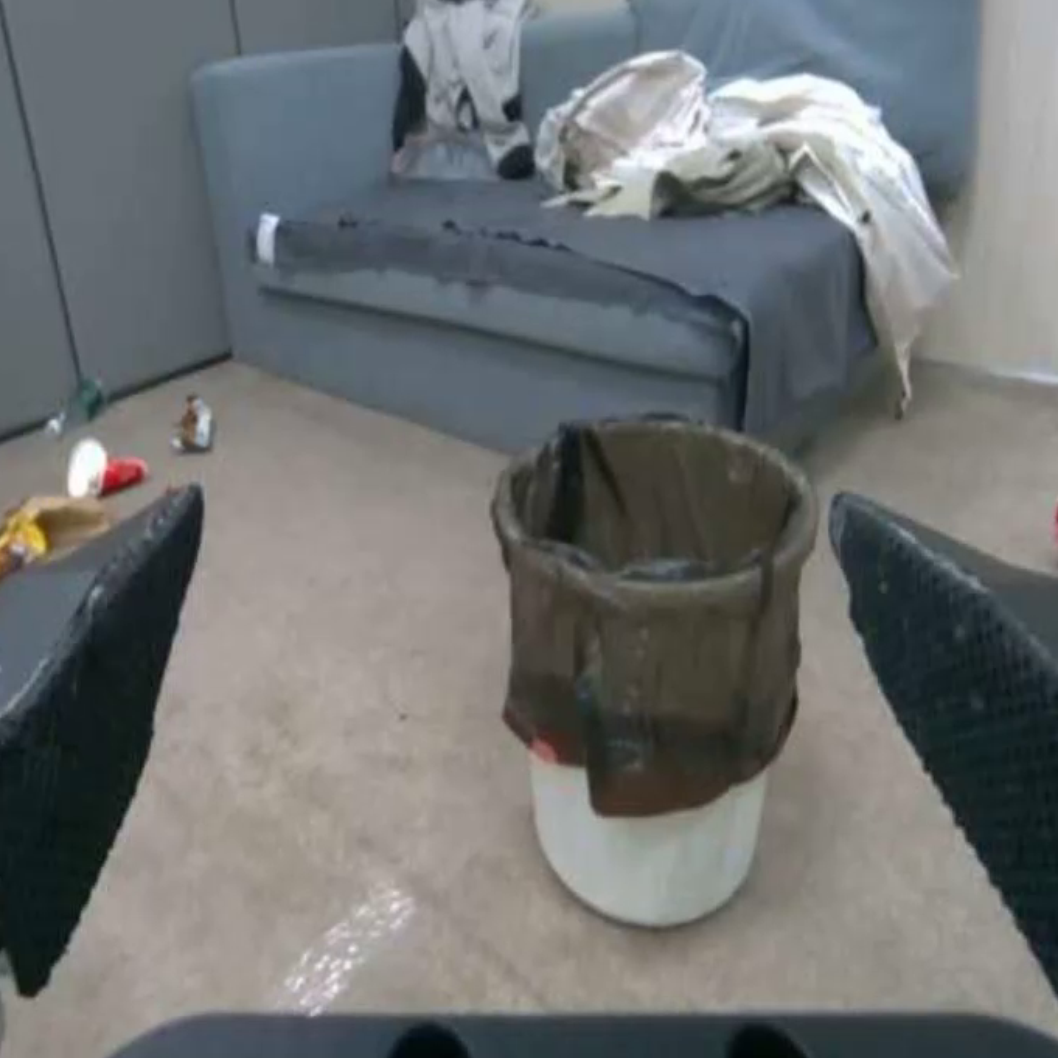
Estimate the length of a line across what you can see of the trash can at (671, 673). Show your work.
Physical size ~ 20.7 cm
Edges: (511, 655), (794, 687)
Size in pixels = sqrt((794 - 511)**2 + (687 - 655)**2) = 285 px
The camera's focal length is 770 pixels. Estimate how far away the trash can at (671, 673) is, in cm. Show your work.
Depth = focal length * physical size / size in pixels = 770 * 20.7 / 285 = 55.9 cm
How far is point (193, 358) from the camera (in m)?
2.023
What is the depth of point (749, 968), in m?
0.572
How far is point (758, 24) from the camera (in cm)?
143.1
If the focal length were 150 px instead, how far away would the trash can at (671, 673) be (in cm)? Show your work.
Depth = focal length * physical size / size in pixels = 150 * 20.7 / 285 = 10.9 cm
